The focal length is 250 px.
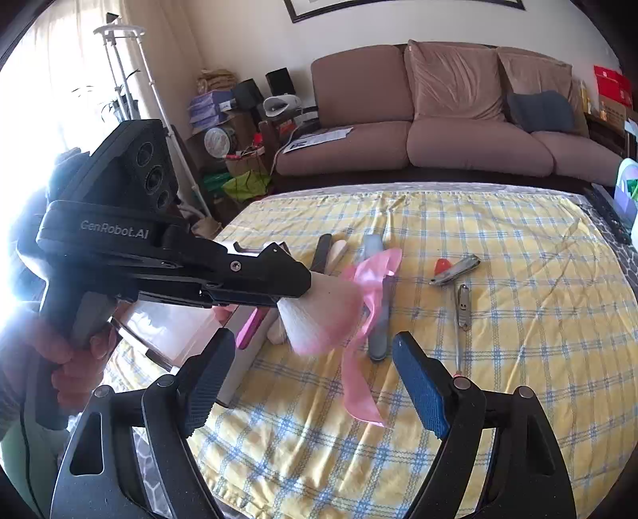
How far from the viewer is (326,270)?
30.0 centimetres

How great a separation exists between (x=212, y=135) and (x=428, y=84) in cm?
141.4

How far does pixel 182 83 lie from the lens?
4.227 ft

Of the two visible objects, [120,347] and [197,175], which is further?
[197,175]

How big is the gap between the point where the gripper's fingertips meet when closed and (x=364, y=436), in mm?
104

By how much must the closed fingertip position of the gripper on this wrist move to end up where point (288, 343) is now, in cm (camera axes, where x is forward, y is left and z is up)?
(10.9, 2.6, -4.2)

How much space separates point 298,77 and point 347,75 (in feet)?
1.313

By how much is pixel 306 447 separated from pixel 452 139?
0.993 m

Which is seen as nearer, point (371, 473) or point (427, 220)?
point (371, 473)

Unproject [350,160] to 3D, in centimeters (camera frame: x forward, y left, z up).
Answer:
(91.2, -15.0, 41.9)

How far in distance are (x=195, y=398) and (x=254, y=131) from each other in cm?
189.7

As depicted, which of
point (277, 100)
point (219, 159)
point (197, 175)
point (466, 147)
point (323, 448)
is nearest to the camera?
point (323, 448)

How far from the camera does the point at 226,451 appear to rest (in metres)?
0.159

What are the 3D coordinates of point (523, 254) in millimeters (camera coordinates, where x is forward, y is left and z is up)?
(229, -271, 14)

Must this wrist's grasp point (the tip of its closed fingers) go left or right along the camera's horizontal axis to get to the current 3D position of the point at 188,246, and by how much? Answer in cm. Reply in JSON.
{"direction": "left", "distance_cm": 5.0}

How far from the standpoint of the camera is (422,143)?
0.785 metres

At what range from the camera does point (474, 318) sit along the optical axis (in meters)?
0.199

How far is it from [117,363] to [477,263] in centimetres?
52.6

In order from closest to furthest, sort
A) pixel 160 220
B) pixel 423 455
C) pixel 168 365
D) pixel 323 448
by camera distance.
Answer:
pixel 160 220, pixel 423 455, pixel 323 448, pixel 168 365

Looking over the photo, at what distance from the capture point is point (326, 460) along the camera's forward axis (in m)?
0.142

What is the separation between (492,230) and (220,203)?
160.0cm

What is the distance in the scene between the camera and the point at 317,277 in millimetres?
131

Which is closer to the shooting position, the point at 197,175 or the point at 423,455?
the point at 423,455

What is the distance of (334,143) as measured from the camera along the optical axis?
0.939 meters

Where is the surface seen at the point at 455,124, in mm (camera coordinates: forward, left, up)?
(802, -618, 607)

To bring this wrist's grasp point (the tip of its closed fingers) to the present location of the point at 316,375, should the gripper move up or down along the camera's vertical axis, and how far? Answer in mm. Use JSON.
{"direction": "down", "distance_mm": 61}

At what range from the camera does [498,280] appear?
219mm
